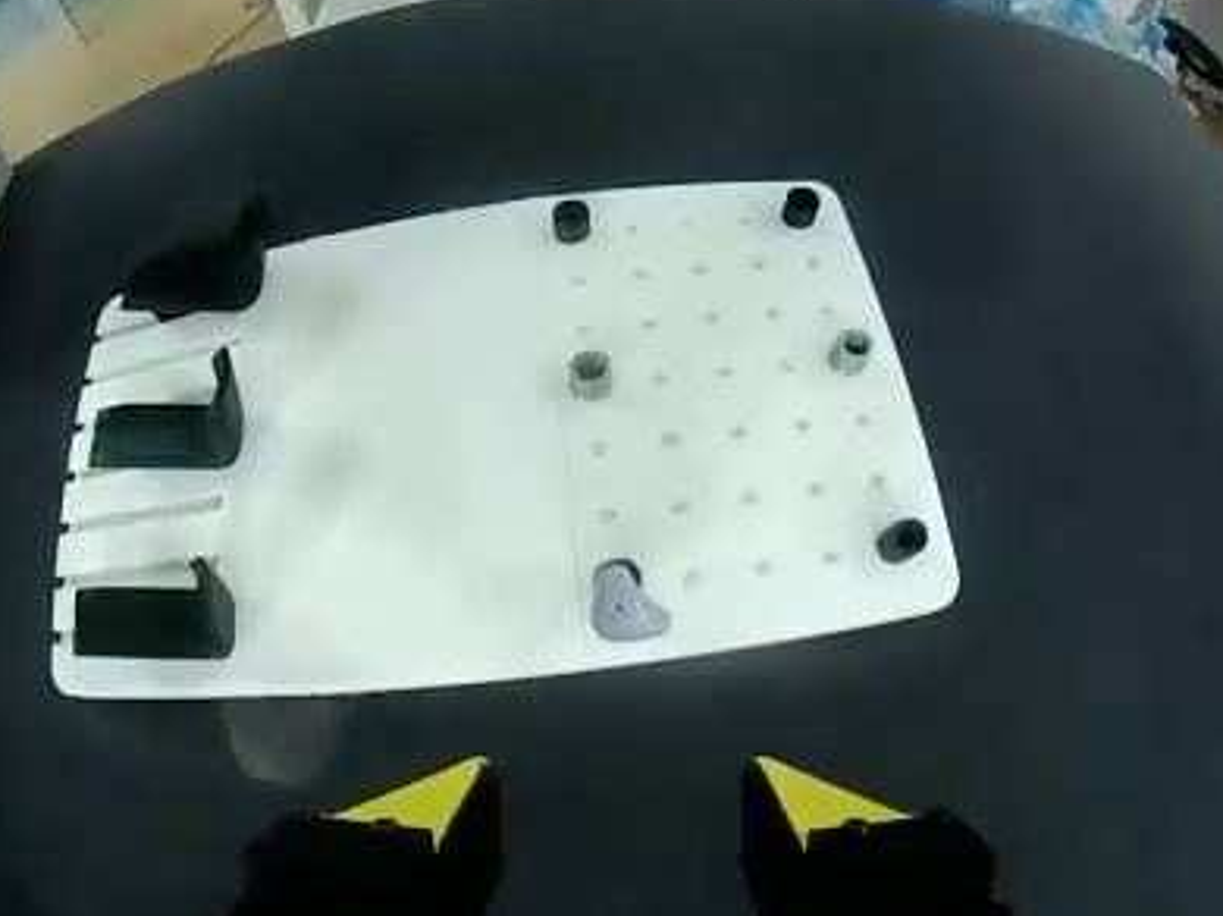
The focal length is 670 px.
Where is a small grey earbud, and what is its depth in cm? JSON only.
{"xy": [628, 603], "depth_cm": 14.3}
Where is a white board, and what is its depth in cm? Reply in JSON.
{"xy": [409, 459], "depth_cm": 18.3}
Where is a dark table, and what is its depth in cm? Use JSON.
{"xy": [1095, 745], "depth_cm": 17.3}
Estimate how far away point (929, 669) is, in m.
0.178
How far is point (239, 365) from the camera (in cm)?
19.0
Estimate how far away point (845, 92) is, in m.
0.245
